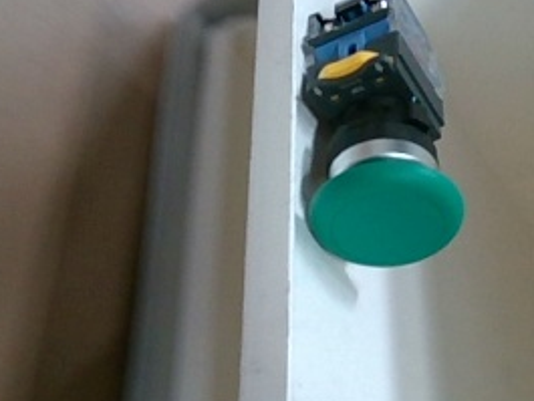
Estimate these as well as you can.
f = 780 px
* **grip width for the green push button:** 38 millimeters
